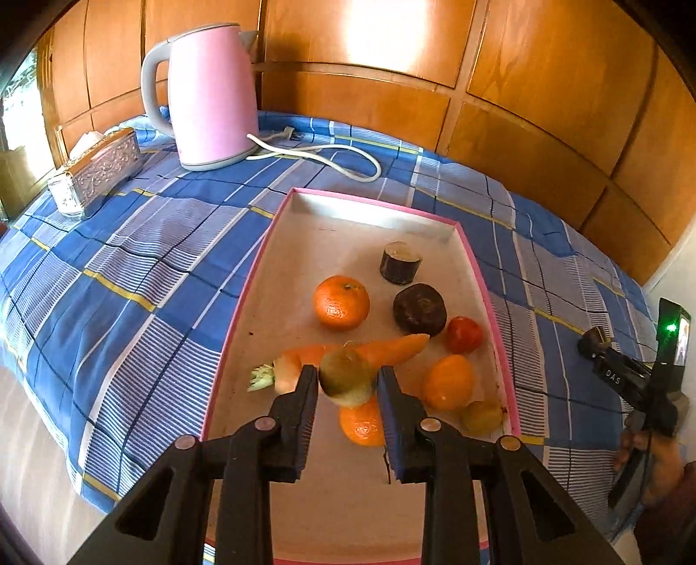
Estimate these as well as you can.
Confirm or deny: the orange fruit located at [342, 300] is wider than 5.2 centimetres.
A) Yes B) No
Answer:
B
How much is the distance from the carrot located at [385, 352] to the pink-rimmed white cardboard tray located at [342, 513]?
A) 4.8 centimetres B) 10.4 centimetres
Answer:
B
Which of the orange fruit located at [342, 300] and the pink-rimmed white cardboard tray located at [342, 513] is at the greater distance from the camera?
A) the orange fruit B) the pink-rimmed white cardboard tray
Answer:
A
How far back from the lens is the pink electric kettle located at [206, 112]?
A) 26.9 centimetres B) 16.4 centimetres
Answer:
A
